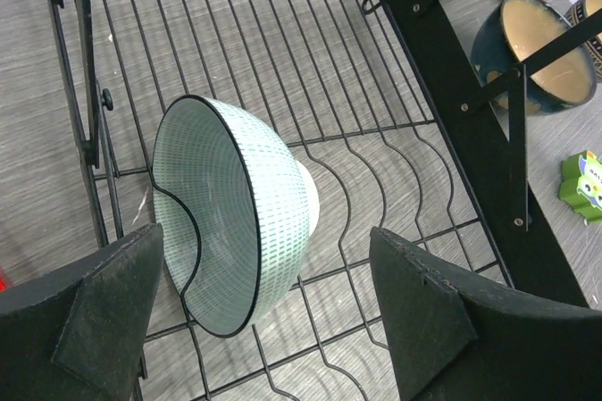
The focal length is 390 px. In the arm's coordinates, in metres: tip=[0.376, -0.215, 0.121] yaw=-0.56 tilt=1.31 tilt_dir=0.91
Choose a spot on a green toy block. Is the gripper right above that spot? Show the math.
Green toy block: pixel (586, 190)
Spot straight below the gripper: (265, 235)
Error right in the image ≈ 0.374 m
Error up in the image ≈ 0.112 m
Image right, in the arm's axes = (cos(yaw), sin(yaw)) = (cos(-0.56), sin(-0.56)) = (0.847, -0.531)
Image up, in the arm's axes = (-sin(yaw), cos(yaw)) = (0.531, 0.847)
Move = error right · image right + error up · image up = 0.374 · (0.847, -0.531) + 0.112 · (0.531, 0.847) = (0.376, -0.104) m
Target = tip + move = (0.376, -0.215) + (0.376, -0.104) = (0.752, -0.319) m
Length of the move = √(0.376² + (-0.104)²) = 0.390 m
Lined up (within 0.02 m)? 0.390 ≥ 0.02, so no
